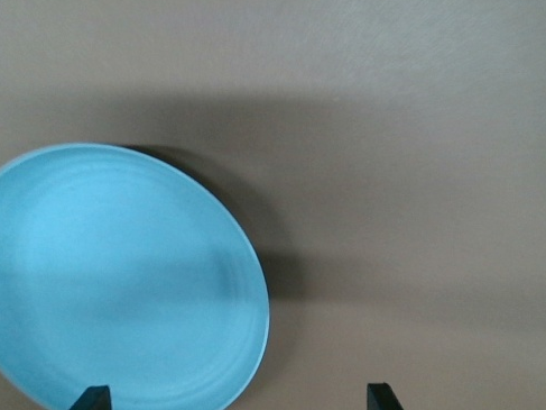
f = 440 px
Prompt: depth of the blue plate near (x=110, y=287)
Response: ~28 centimetres

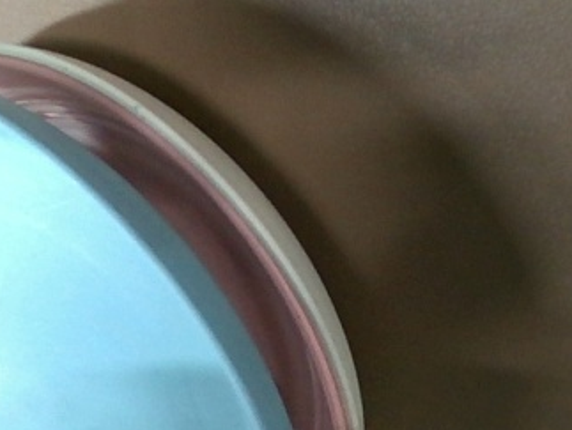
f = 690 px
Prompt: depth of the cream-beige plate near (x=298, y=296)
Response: ~16 centimetres

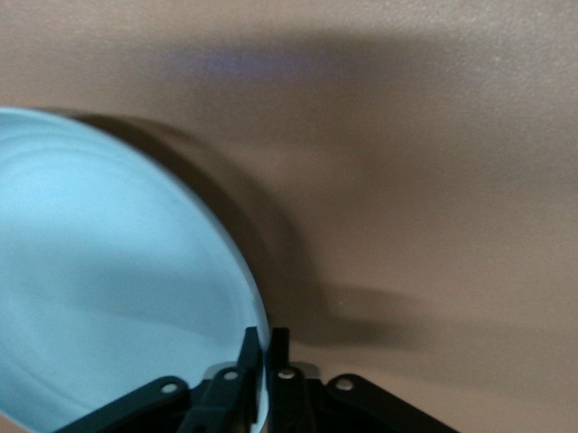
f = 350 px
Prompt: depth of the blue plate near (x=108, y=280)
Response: ~17 centimetres

